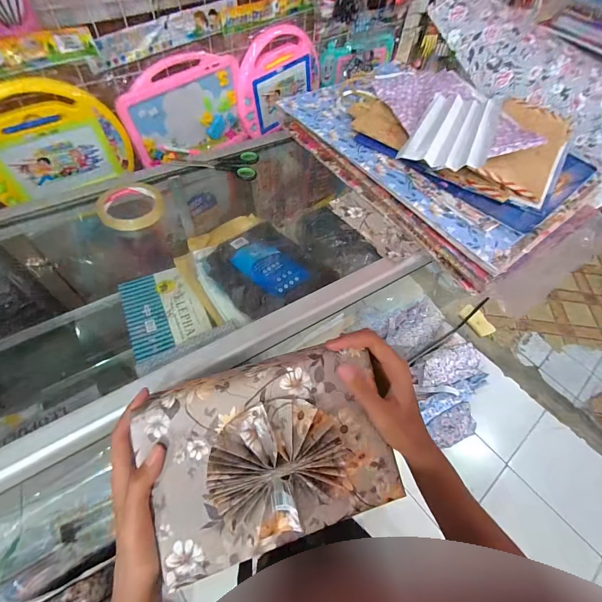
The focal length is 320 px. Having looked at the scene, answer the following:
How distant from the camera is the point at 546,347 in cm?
160.6

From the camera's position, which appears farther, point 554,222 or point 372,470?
point 554,222

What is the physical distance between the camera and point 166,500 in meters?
0.253

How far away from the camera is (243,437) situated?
25.7 centimetres

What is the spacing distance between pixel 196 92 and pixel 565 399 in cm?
190.6

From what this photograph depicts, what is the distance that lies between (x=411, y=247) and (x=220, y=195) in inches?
27.49

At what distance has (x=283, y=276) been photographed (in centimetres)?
59.8

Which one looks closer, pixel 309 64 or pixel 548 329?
pixel 309 64

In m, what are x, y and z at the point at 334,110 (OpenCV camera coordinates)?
(0.065, -0.374, 0.627)

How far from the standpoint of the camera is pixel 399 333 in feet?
4.746

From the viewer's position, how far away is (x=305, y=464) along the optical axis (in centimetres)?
25.9

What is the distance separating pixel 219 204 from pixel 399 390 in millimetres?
894

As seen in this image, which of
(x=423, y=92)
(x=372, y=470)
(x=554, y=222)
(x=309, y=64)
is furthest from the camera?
(x=309, y=64)

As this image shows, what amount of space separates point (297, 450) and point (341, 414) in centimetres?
5.2

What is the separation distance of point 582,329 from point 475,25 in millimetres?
1705

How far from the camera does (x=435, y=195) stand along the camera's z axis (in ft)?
1.658

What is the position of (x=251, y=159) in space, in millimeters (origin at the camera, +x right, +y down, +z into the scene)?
(-92, -262, 592)

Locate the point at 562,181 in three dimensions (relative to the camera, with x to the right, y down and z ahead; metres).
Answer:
(0.421, -0.193, 0.516)

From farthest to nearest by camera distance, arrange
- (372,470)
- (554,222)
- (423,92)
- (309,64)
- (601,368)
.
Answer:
(601,368)
(309,64)
(423,92)
(554,222)
(372,470)

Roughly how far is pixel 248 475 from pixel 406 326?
1.323 m

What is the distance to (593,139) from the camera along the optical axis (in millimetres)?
584

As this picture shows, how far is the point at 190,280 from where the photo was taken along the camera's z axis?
65.8cm

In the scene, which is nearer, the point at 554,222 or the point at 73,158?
the point at 554,222
